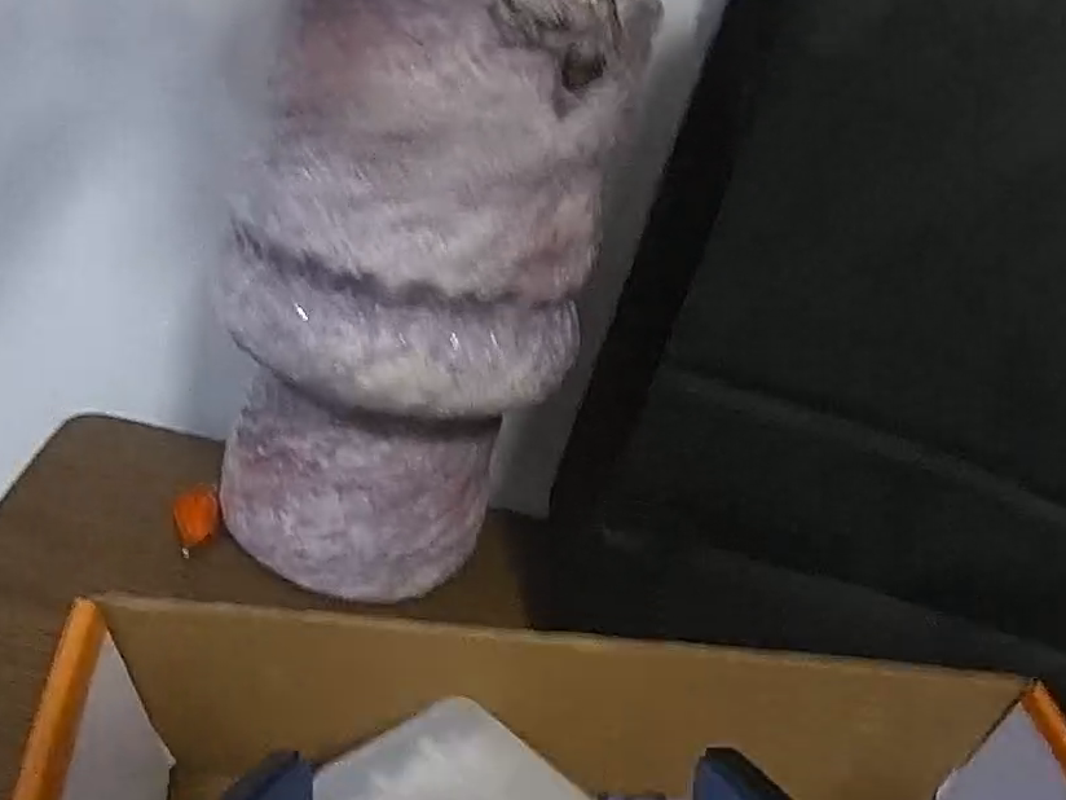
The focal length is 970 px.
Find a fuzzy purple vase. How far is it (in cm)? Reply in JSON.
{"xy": [415, 233], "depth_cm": 27.0}
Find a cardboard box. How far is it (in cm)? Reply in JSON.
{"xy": [157, 682], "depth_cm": 25.6}
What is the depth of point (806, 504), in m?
0.34
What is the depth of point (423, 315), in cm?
28.9
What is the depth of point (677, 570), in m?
0.35
